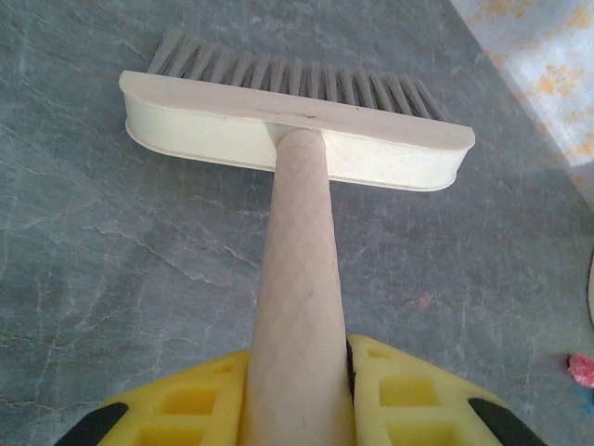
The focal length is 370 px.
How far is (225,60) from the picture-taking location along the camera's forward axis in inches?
7.03

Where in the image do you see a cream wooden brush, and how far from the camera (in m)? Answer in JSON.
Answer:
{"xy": [295, 139], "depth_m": 0.139}

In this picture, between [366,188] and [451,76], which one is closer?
[366,188]

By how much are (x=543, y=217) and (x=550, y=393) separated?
8.58 inches

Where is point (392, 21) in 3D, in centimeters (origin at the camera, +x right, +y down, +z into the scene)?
(9.4, -19.0, 34.1)

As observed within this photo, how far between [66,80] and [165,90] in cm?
6.3

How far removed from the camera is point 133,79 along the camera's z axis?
0.147 m

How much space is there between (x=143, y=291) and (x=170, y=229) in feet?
0.110

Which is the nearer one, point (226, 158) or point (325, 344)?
point (325, 344)

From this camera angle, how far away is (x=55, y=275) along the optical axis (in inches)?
6.19

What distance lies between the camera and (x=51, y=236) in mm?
159

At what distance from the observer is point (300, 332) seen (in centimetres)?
7.8

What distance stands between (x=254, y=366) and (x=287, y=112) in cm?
10.2

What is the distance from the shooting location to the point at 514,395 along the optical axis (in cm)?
37.1

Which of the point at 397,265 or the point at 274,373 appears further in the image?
the point at 397,265

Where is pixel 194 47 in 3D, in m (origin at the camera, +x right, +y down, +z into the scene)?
(-0.050, -0.089, 0.184)

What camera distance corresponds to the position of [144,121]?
147 millimetres

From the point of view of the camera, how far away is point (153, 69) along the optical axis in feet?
0.535
